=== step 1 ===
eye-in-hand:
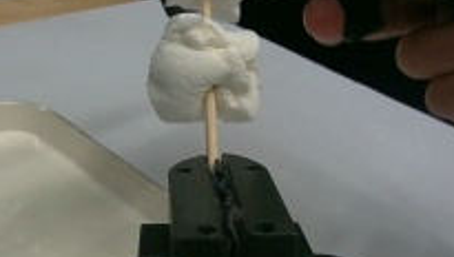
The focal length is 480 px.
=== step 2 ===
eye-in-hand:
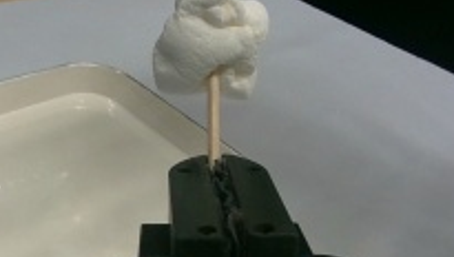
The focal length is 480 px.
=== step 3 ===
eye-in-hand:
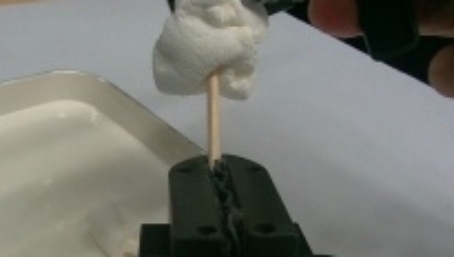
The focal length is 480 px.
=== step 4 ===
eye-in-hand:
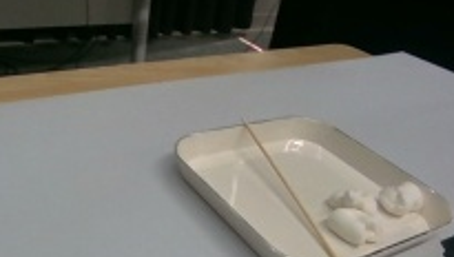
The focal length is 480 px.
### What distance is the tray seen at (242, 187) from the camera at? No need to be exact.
Approximately 34 cm

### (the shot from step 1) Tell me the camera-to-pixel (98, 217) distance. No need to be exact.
Approximately 25 cm

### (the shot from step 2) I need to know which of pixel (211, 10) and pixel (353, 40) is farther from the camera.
Pixel (353, 40)

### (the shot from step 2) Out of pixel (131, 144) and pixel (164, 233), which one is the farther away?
Pixel (131, 144)

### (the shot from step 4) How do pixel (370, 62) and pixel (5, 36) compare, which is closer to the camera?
Pixel (370, 62)

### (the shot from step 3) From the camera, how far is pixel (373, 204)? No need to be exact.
Approximately 32 cm

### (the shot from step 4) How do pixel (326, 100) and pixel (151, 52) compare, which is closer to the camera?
Pixel (326, 100)

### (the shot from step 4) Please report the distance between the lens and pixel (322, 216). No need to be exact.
Approximately 33 cm

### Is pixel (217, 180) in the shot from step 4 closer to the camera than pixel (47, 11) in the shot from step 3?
Yes

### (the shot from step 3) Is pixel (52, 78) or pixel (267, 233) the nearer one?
Pixel (267, 233)

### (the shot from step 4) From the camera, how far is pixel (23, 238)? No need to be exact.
Approximately 25 cm

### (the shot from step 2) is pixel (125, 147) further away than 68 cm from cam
No

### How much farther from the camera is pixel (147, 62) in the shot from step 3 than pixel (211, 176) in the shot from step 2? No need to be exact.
28 cm

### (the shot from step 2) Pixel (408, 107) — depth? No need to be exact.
Approximately 43 cm

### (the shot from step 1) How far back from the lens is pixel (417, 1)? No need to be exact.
Approximately 20 cm

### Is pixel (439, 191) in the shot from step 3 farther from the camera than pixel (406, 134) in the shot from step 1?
No

